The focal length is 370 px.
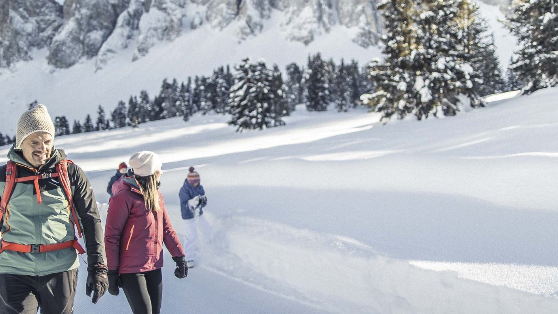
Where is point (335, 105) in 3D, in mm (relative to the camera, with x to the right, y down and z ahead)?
(10043, -9118, 63991)

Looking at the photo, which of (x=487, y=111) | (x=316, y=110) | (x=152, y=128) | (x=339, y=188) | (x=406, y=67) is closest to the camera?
(x=339, y=188)

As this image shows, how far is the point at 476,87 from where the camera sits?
77.6 feet

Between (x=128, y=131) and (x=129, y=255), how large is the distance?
132 feet

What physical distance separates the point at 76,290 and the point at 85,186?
365 centimetres

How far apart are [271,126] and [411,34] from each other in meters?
19.3

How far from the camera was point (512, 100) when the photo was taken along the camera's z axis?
54.3 feet

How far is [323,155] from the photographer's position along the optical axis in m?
9.73

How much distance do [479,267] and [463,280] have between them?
1.23 feet

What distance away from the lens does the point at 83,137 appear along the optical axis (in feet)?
123

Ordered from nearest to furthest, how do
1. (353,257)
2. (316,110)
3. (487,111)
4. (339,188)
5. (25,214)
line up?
(25,214)
(353,257)
(339,188)
(487,111)
(316,110)

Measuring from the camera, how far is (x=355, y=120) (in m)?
31.9

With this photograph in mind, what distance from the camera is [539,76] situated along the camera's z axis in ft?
61.0

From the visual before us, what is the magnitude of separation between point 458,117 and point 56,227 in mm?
13984

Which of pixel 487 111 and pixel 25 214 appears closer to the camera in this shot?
pixel 25 214

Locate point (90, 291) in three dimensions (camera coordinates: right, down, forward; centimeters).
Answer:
(-132, 94, 277)

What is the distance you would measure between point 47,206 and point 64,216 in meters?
0.13

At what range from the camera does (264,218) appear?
669 centimetres

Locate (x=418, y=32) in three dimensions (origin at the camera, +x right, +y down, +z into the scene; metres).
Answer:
(6.55, -5.82, 16.72)

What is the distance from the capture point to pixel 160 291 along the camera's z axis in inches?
130

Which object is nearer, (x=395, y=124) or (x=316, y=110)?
(x=395, y=124)

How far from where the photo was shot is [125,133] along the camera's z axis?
127ft

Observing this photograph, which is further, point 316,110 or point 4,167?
point 316,110
